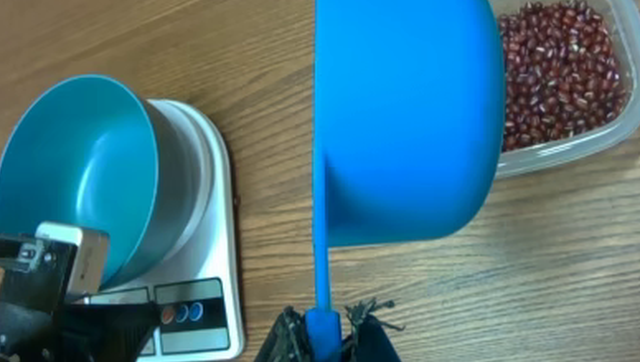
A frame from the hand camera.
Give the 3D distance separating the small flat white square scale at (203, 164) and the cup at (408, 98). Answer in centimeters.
about 35.0 cm

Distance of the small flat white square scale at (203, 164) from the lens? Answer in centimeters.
about 43.4 cm

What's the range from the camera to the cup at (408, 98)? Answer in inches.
about 4.0 in

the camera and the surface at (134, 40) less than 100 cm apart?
yes

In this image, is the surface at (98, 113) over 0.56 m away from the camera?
no

